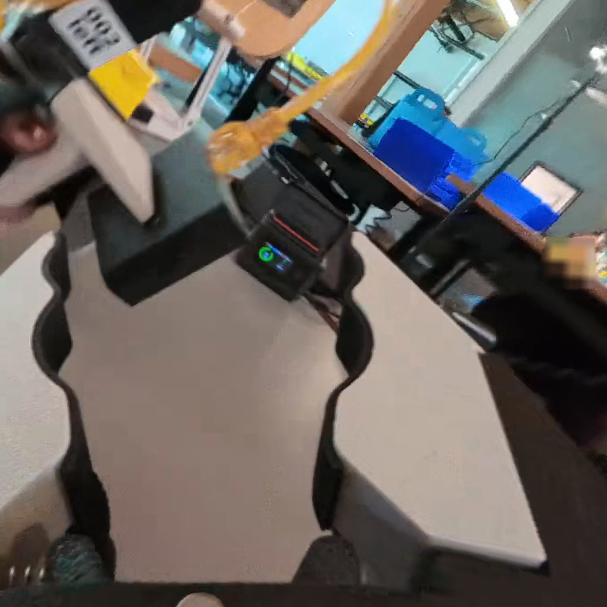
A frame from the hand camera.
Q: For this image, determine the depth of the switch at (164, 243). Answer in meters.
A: Roughly 0.162 m.
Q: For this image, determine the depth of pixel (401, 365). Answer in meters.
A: Roughly 0.093 m.
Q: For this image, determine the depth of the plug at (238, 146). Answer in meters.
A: Roughly 0.174 m.
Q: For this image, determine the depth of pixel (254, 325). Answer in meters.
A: Roughly 0.413 m.
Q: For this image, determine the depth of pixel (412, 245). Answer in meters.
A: Roughly 2.178 m.
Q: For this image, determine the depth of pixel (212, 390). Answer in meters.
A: Roughly 0.310 m.
